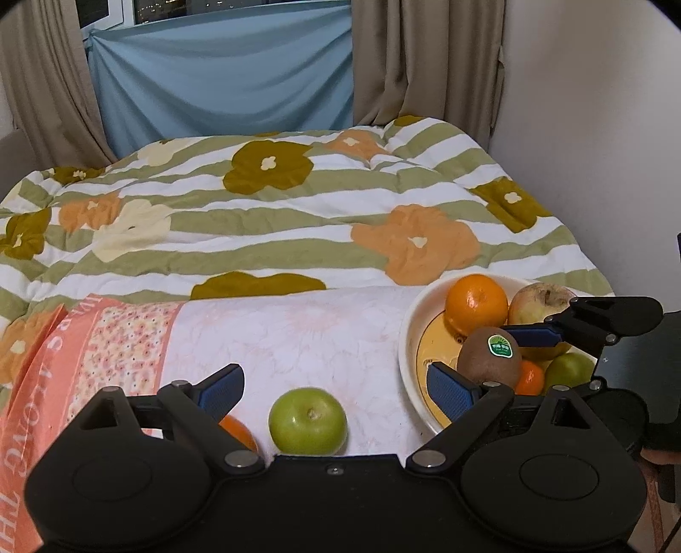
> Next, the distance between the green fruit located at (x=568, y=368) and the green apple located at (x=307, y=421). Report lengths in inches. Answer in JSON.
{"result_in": 8.1}
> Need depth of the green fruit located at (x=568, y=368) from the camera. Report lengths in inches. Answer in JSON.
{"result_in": 7.8}
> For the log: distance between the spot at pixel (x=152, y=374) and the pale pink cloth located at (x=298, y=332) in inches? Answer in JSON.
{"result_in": 5.7}
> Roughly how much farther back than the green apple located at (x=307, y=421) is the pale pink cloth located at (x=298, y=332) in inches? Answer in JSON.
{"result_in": 3.9}
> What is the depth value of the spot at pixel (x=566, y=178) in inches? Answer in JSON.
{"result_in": 32.3}
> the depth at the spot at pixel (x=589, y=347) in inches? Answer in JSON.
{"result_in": 6.1}
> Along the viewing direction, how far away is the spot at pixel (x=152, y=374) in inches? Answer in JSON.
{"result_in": 9.9}
